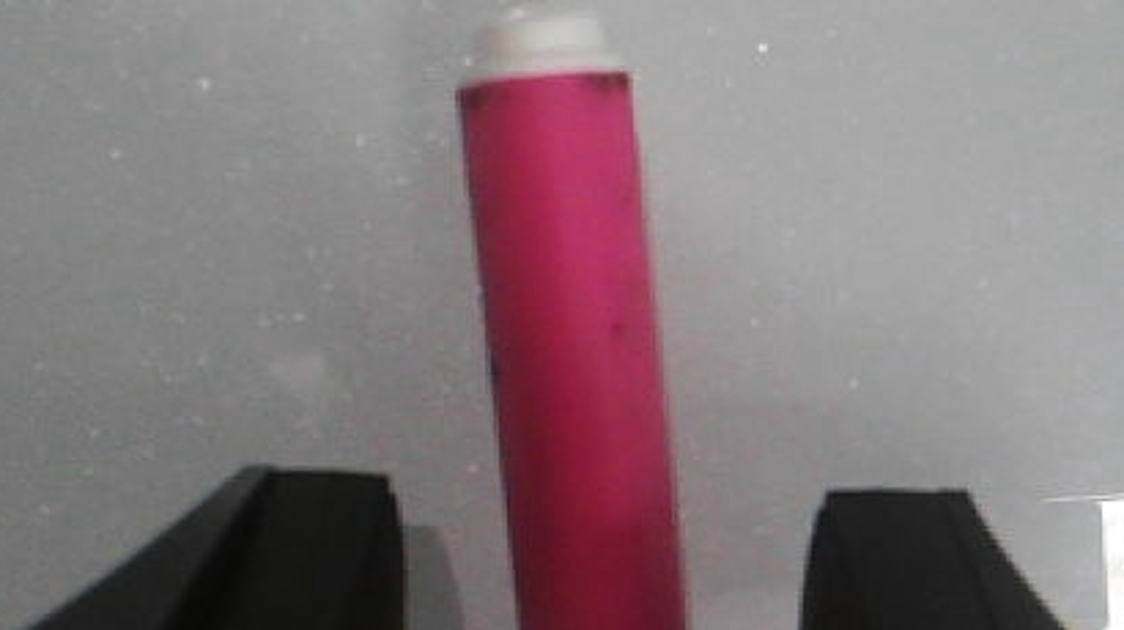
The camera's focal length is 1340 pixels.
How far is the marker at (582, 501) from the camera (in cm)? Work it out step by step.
Real size ~ 1.5 cm
Endpoints: (507, 510), (673, 492)
Size in the image = sqrt((673 - 507)**2 + (510 - 492)**2) = 167 px
Depth = focal length * real size / size in the image = 1340 * 1.5 / 167 = 12.0 cm
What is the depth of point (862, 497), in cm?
11.2
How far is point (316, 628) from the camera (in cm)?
9.2
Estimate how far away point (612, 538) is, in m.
0.119
